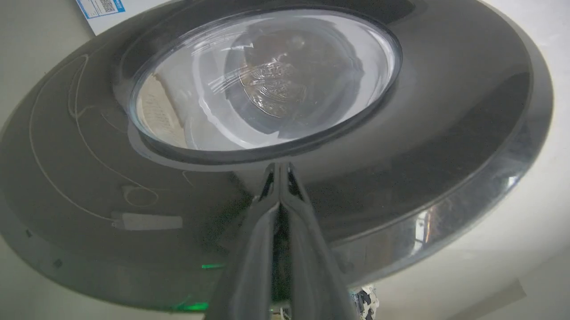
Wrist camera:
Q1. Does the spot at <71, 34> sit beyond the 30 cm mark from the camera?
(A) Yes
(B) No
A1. (A)

